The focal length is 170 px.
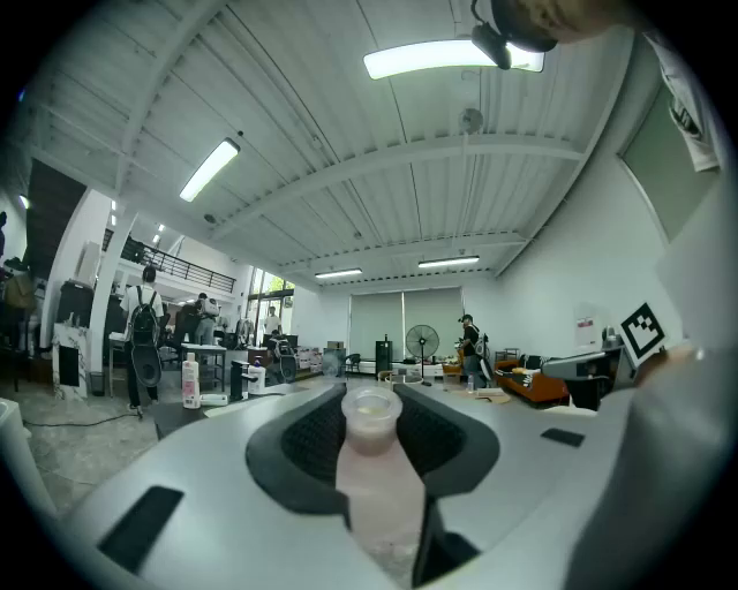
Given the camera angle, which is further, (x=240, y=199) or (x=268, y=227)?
(x=268, y=227)

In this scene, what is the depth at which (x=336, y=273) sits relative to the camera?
4.087 meters

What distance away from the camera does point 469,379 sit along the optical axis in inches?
70.50

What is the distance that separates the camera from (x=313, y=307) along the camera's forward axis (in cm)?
607.6

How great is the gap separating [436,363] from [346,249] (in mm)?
3929

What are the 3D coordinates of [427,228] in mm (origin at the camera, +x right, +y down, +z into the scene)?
(1032, -1204, 2886)

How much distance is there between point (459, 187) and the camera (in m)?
1.923

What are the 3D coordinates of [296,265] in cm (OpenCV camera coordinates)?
(-184.9, -79.9, 426.5)

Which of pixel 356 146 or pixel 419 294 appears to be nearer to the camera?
pixel 356 146

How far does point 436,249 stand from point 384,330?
3081mm

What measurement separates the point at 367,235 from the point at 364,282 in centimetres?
266.0

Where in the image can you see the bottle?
(371, 467)

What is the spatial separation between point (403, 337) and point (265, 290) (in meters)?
5.148

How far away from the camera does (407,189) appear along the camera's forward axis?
205.4 cm

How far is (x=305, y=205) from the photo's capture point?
2352 mm

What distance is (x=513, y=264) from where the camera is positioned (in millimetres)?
3639

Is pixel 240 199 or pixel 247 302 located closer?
pixel 240 199

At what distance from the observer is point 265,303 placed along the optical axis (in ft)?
20.235
